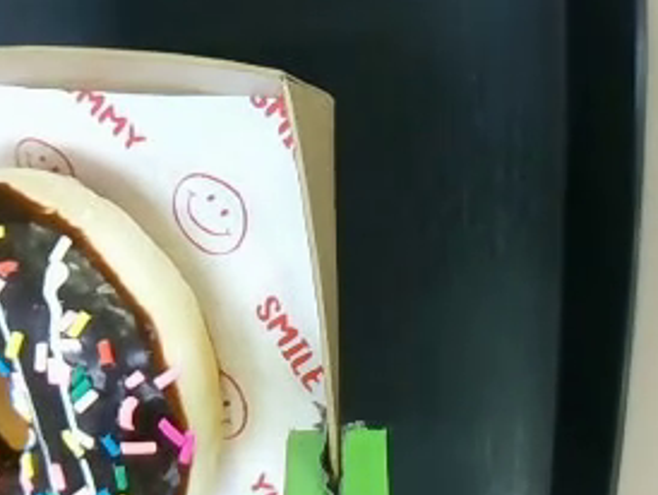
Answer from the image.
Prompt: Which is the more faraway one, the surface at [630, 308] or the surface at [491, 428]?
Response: The more distant is the surface at [491, 428].

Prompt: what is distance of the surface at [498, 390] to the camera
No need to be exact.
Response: 280 millimetres, roughly.

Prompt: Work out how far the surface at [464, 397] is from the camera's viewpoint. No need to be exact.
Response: Around 283 millimetres.

